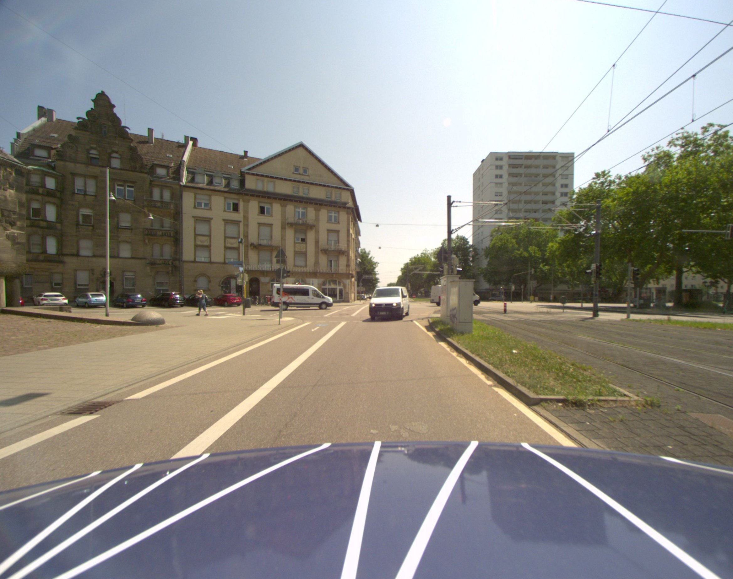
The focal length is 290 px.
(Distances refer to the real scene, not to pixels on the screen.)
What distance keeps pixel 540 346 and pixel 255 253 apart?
40.1m

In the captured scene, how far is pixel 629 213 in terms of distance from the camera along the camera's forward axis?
3141 cm

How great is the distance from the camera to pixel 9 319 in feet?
39.3

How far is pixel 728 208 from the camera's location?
107ft

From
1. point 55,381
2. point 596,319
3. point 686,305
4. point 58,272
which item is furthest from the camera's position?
point 58,272

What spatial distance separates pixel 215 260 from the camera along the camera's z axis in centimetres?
4038

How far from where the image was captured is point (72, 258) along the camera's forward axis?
3431 cm

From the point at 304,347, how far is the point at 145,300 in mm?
31419

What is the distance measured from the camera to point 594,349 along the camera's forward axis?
24.9 ft

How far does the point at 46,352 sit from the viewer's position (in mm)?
8273

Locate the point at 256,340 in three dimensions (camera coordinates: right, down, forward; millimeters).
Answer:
(-4063, 1926, 10786)

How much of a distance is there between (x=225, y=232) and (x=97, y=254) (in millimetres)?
13867

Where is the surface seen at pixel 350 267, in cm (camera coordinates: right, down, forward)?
(-248, -351, 4677)

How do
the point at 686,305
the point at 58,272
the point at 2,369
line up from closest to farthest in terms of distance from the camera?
1. the point at 2,369
2. the point at 686,305
3. the point at 58,272

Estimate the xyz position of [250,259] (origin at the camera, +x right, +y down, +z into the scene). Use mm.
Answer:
(-16274, -4189, 41354)

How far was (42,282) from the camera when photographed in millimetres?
33388

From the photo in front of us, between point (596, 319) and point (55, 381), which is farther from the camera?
point (596, 319)

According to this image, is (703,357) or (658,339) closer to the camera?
(703,357)

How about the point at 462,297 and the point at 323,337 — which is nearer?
the point at 462,297

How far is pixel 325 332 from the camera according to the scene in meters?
12.5

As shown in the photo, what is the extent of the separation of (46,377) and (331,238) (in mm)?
40984

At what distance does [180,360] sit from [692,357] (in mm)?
12766

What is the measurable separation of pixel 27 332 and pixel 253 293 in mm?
33759
